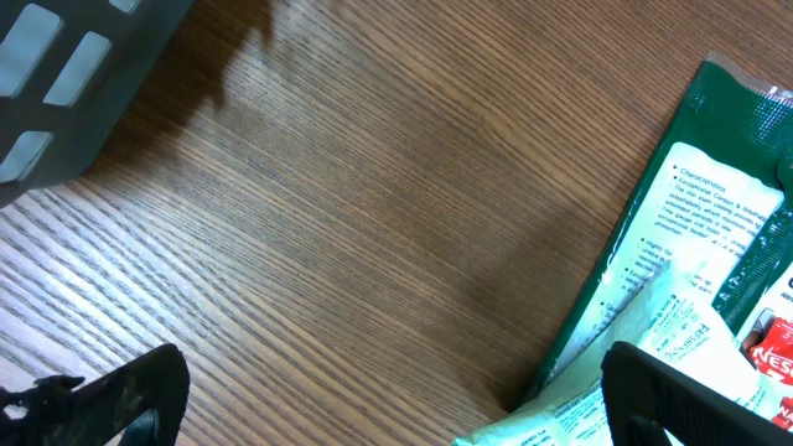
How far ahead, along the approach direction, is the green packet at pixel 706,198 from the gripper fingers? The forward distance from the fingertips along the gripper's pointing direction to the green packet at pixel 706,198 is 9.2 cm.
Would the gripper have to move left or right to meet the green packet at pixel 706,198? With respect to the fingers, the green packet at pixel 706,198 is located on the right.
